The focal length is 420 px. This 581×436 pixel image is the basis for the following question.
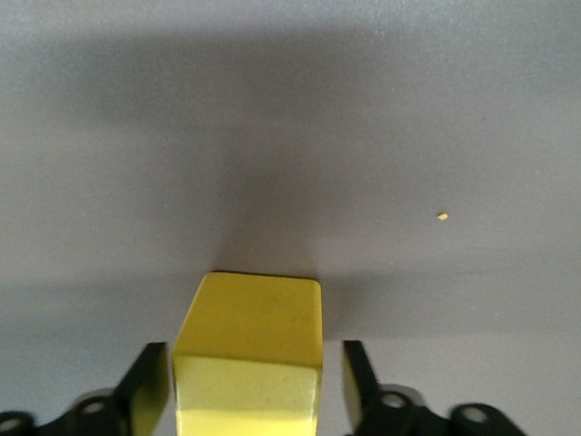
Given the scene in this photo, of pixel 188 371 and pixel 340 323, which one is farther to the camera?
pixel 340 323

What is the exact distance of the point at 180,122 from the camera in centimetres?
15.1

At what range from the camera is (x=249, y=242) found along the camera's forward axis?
0.171m

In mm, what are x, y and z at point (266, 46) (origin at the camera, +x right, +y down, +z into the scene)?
(-8, -58, 139)

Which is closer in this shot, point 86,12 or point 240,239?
point 86,12

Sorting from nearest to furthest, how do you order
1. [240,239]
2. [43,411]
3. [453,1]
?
[453,1], [240,239], [43,411]

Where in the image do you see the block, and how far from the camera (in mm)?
[247, 377], 137 mm

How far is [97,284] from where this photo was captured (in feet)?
0.600

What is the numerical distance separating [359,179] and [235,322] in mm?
69

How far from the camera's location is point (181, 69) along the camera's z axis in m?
0.143

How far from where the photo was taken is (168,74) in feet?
0.473

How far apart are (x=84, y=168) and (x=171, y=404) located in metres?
0.124

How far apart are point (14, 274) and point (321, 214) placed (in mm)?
139

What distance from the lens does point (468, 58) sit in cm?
13.7

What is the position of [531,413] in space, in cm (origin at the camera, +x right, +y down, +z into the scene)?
(11.3, 9.1, 19.9)

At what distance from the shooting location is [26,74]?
0.146 m

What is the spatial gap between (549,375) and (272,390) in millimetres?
133

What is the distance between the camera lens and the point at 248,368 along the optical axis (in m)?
0.135
